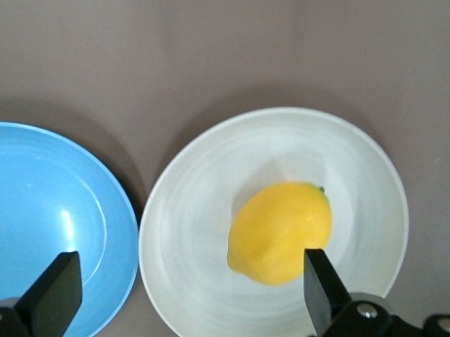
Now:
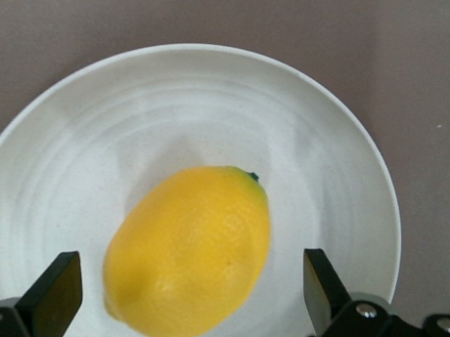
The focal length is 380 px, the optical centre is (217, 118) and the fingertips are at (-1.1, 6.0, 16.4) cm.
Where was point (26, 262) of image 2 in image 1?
[168, 235]
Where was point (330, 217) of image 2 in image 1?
[361, 215]
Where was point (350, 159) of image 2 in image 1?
[378, 180]
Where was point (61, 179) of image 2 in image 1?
[194, 183]
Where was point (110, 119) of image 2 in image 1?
[228, 148]
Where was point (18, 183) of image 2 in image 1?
[170, 186]
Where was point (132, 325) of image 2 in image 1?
[248, 275]
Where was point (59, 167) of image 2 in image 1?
[194, 176]
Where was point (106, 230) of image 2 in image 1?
[219, 216]
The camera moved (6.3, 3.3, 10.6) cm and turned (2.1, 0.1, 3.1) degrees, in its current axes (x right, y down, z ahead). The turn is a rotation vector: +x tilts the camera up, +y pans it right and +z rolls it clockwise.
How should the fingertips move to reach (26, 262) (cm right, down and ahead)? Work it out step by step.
In image 1: (168, 235)
Lens distortion: small
Corrected for the turn = (168, 235) rotated by (-2.1, -0.1, -3.1) degrees = (174, 253)
Disparity in x = 174 - 26 = 148 px
Pixels from centre = 174 - 217 = -43 px
Depth = (focal length * move right - pixels from centre * move ahead) / disparity = (380 * 6.3 - (-43) * 10.6) / 148 = (2394 - (-455.8)) / 148 = 2849.8 / 148 = 19.3 cm
Right of the camera = (x - centre x) * depth / focal length = (26 - 217) * 19.3 / 380 = -9.7 cm
Down from the camera = (y - centre y) * depth / focal length = (262 - 118) * 19.3 / 380 = 7.3 cm
Offset = (right, down, depth) - fingertips = (-9.7, 7.3, 19.3) - (-1.1, 6.0, 16.4) = (-8.6, 1.3, 2.9) cm
Is that point where the fingertips would close? no
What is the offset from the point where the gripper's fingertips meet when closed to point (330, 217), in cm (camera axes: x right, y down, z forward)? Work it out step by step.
In image 1: (361, 215)
Lens distortion: small
Corrected for the turn = (361, 215) rotated by (-2.1, -0.1, -3.1) degrees = (367, 222)
Disparity in x = 367 - 330 = 37 px
Pixels from centre = 367 - 217 = 150 px
Depth = (focal length * move right - pixels from centre * move ahead) / disparity = (380 * 6.3 - 150 * 10.6) / 37 = (2394 - 1590) / 37 = 804 / 37 = 21.7 cm
Right of the camera = (x - centre x) * depth / focal length = (330 - 217) * 21.7 / 380 = 6.5 cm
Down from the camera = (y - centre y) * depth / focal length = (217 - 118) * 21.7 / 380 = 5.7 cm
Offset = (right, down, depth) - fingertips = (6.5, 5.7, 21.7) - (-1.1, 6.0, 16.4) = (7.6, -0.3, 5.3) cm
Is that point where the fingertips would close? no
